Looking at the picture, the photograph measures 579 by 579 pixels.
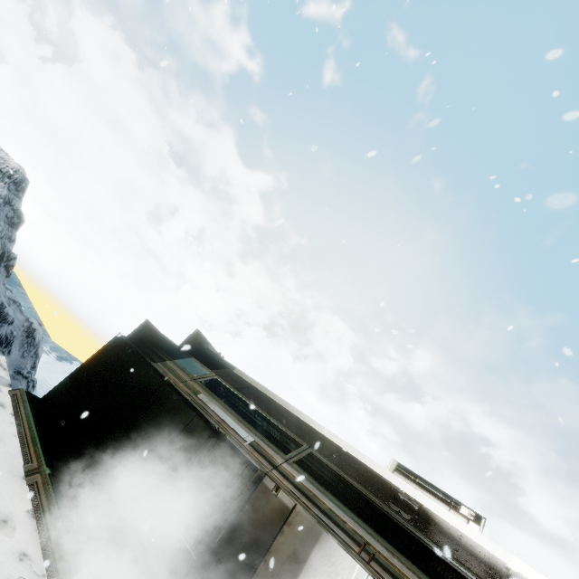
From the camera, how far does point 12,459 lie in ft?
19.0

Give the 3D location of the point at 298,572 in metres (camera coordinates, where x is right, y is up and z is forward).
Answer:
(0.12, -3.59, 3.67)

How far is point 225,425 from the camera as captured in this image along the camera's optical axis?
633 centimetres

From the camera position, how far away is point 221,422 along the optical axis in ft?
21.0

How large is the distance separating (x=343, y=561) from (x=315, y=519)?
103 centimetres

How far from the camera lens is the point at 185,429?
6.16 metres

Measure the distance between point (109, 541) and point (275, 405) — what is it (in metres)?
4.80

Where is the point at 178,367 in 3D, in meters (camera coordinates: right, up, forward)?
(-3.26, -2.30, 8.52)

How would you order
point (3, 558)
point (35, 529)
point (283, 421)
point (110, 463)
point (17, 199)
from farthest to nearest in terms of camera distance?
point (17, 199) > point (283, 421) > point (110, 463) > point (35, 529) > point (3, 558)

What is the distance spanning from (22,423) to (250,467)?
19.5 feet

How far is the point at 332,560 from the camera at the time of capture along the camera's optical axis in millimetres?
3564

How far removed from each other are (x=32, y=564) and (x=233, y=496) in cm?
289

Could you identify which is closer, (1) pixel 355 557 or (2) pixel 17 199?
(1) pixel 355 557

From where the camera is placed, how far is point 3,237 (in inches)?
408

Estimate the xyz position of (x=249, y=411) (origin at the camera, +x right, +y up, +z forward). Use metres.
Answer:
(-1.69, -5.12, 12.19)

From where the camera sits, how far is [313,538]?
388cm

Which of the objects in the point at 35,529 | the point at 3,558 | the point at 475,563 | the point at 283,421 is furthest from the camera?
the point at 283,421

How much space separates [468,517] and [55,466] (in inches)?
410

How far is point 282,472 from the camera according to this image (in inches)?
210

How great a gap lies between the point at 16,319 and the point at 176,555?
13210 mm

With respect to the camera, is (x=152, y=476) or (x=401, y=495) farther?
(x=401, y=495)

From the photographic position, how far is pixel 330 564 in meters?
3.54

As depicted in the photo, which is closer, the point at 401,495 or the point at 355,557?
the point at 355,557
